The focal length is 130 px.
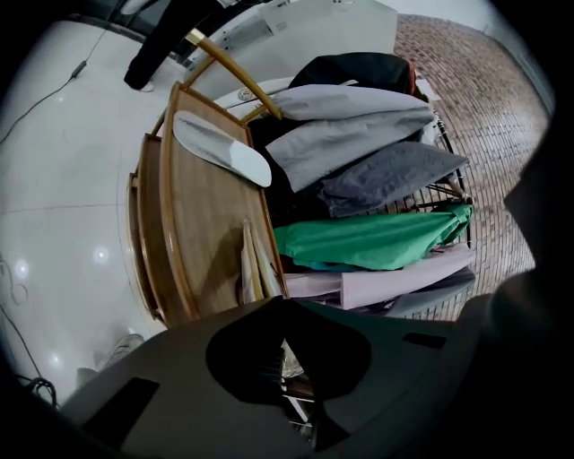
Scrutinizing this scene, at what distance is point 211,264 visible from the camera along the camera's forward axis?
0.708 feet

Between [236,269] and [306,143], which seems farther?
[306,143]

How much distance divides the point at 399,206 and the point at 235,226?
0.811 metres

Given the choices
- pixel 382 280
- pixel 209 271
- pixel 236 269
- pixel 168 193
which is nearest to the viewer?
pixel 168 193

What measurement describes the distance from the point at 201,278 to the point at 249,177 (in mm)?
272

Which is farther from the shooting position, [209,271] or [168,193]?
[209,271]

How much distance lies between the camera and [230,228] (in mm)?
279

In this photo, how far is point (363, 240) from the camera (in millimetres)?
352

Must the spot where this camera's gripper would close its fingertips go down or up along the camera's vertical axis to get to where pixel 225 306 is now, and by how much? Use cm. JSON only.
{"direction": "down", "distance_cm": 9.3}

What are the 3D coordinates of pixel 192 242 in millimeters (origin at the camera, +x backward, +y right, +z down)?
(-194, -148, 25)

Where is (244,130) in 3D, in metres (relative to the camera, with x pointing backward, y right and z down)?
(-0.401, -0.139, -0.335)

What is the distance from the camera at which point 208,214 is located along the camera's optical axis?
0.770 ft

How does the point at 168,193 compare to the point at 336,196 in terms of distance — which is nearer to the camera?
the point at 168,193

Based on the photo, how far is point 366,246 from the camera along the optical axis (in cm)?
34.4

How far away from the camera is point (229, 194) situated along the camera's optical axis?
29.5cm

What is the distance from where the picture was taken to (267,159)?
507 mm

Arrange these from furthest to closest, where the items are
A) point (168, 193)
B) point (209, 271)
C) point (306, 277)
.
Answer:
1. point (306, 277)
2. point (209, 271)
3. point (168, 193)

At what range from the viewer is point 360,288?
13.30 inches

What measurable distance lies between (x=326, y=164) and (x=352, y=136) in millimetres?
133

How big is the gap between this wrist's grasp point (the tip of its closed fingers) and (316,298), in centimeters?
53.1

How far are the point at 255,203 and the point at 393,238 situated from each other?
0.403 metres

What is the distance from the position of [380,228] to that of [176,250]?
47.7 cm

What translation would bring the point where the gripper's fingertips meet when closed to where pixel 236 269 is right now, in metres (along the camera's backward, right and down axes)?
(-0.154, -0.107, 0.034)

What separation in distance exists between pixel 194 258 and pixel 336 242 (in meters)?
0.366

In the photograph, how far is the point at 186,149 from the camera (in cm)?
20.4

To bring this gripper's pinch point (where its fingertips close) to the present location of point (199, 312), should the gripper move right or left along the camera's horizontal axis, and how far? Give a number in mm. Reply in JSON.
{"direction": "left", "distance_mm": 140}

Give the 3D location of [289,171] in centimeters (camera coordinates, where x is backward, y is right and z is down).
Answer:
(-52.2, 1.9, -22.3)
